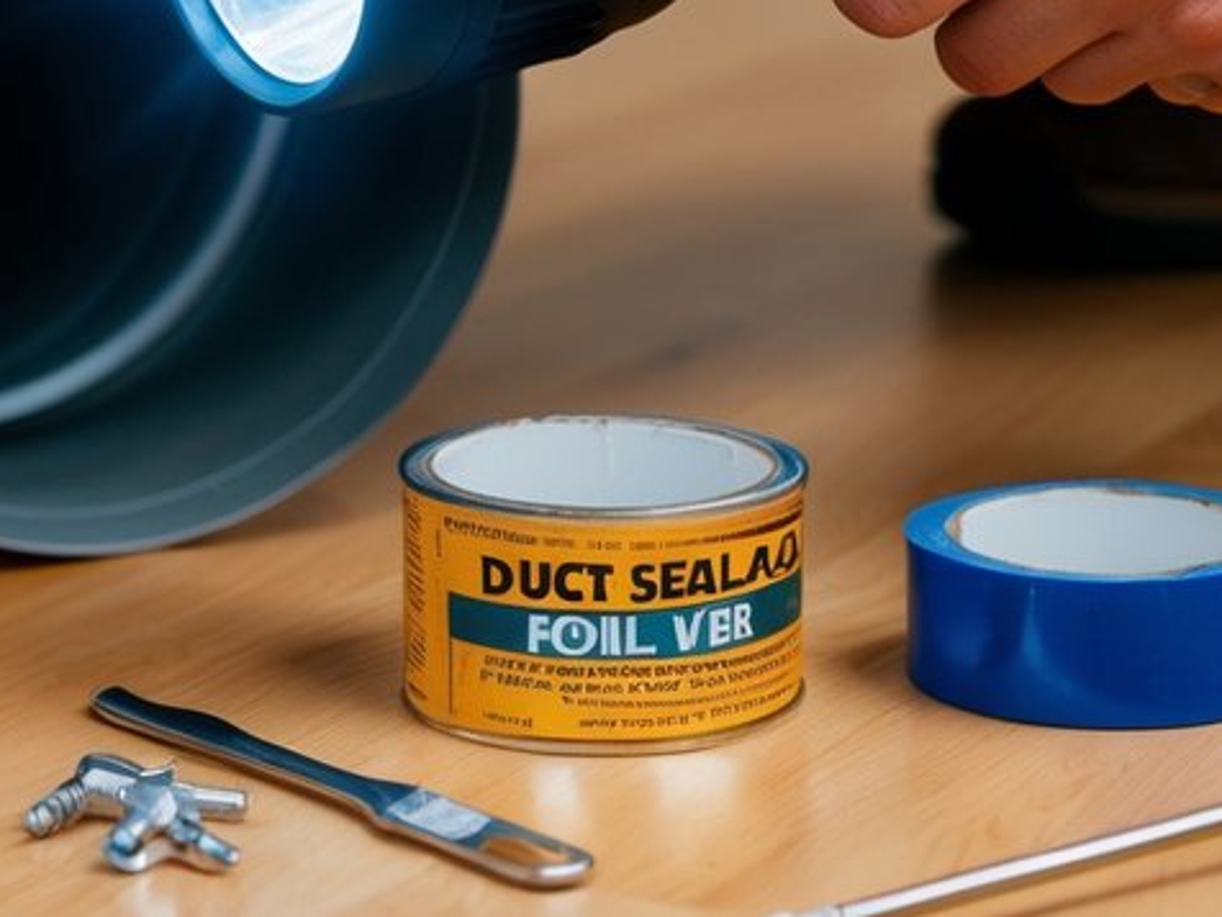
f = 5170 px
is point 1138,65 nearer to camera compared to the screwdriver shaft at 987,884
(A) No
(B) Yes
A

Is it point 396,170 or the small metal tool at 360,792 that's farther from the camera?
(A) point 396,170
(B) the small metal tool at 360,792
A

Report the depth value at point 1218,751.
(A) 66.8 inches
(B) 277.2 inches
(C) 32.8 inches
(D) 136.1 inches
C

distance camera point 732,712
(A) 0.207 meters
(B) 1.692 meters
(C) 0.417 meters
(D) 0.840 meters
D

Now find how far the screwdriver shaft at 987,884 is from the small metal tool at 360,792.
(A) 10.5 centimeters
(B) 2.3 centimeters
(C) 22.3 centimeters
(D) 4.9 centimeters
A

